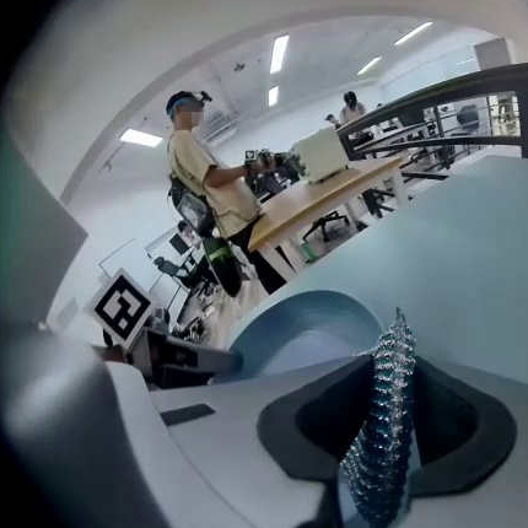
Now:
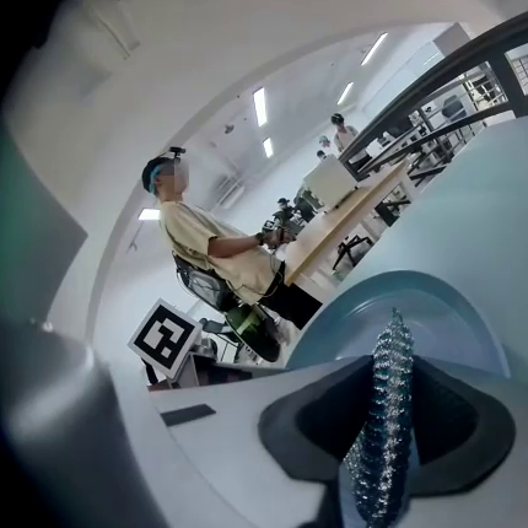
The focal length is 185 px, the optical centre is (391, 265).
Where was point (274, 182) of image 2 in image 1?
[268, 132]
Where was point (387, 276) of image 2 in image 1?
[341, 293]
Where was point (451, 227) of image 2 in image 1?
[417, 256]
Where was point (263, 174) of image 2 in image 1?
[259, 121]
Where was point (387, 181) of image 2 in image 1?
[380, 171]
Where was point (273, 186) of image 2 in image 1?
[266, 135]
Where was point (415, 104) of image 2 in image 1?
[432, 104]
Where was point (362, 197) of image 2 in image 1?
[351, 180]
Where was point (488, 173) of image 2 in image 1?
[472, 209]
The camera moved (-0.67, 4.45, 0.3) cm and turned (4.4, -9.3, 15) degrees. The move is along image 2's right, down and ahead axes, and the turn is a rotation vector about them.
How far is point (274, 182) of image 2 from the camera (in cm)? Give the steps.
In image 1: (268, 132)
Lens distortion: too large to triangulate
Depth ≈ 440.5 cm
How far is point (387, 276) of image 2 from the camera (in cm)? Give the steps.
In image 1: (341, 293)
Lens distortion: small
With the camera's turn undone = (341, 293) rotated by (-4.4, 9.3, -15) degrees = (382, 315)
Parallax in y = 315 − 276 = 39 px
Pixels from centre = 315 − 265 = 50 px
Depth = (focal length × move down − pixels from centre × move ahead) / parallax = (185 × 4.45 − 50 × 0.3) / 39 = (823.25 − 15) / 39 = 808.25 / 39 = 20.7 cm
